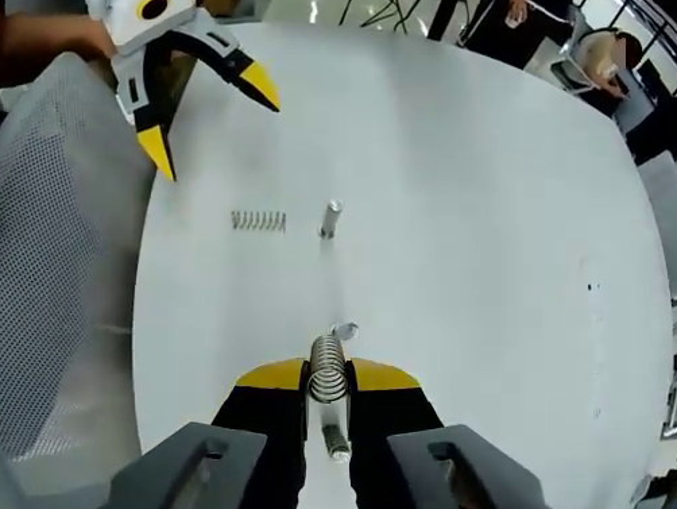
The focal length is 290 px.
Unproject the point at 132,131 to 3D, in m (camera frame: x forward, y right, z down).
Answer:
(0.229, -0.220, -0.131)

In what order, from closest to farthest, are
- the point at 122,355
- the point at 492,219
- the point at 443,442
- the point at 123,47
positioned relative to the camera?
the point at 443,442 → the point at 123,47 → the point at 122,355 → the point at 492,219

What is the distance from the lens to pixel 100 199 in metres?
0.20

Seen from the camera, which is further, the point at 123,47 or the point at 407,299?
the point at 407,299

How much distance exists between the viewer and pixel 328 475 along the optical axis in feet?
0.66

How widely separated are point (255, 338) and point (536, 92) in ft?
2.30

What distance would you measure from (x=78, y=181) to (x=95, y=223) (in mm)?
45

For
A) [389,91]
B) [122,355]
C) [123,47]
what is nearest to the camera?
[123,47]

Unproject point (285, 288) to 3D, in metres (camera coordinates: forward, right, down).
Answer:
(0.249, -0.047, 0.030)

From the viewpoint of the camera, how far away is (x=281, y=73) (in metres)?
0.33

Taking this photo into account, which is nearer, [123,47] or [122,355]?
[123,47]

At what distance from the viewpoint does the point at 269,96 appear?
8.28 inches

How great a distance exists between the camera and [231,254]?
25.0cm

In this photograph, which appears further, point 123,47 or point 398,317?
point 398,317

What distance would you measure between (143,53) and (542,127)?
61.2 cm

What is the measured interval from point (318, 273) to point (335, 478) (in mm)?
196

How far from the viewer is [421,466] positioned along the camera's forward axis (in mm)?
47

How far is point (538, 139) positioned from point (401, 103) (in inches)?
10.77

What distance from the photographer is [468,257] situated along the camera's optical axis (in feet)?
0.95

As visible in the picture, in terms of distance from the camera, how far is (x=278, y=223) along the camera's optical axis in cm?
26.6

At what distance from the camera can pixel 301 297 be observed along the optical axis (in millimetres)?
249

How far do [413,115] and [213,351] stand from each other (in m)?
0.36

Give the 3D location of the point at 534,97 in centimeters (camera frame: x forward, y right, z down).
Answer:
(43.6, 42.8, -32.2)
